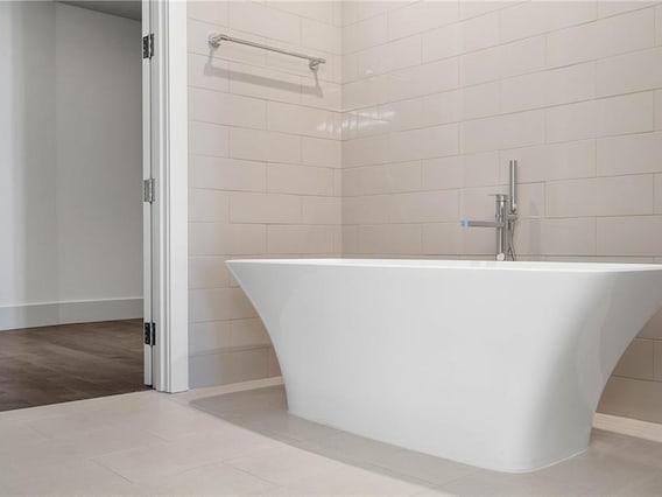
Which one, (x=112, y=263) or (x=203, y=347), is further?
(x=112, y=263)

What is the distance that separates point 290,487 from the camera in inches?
79.9

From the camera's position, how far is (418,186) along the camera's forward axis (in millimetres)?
3614

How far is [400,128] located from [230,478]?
2.21 m

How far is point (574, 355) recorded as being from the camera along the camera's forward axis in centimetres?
201

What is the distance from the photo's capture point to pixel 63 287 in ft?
20.0

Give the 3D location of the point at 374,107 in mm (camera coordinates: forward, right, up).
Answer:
(3879, 245, 788)

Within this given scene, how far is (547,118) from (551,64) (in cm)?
23

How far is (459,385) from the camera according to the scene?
2.18 metres

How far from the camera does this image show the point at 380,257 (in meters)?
3.80

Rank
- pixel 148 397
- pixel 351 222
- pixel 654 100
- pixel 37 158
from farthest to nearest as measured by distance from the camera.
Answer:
pixel 37 158
pixel 351 222
pixel 148 397
pixel 654 100

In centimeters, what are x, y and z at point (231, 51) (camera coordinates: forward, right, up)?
(358, -51, 101)

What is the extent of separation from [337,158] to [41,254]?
3179 millimetres

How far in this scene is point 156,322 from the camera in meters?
3.37

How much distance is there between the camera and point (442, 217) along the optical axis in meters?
3.49

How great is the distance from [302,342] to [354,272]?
1.52 ft

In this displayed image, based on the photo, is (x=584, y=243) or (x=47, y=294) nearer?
(x=584, y=243)

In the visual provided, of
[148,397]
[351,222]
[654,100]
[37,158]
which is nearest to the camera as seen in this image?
[654,100]

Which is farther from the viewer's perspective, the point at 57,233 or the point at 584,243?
the point at 57,233

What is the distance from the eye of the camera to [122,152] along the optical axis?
6.50 metres

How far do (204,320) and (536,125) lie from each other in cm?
183

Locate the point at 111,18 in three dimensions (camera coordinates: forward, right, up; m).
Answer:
(6.45, -2.03, 2.13)

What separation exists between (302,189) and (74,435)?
1.82 meters
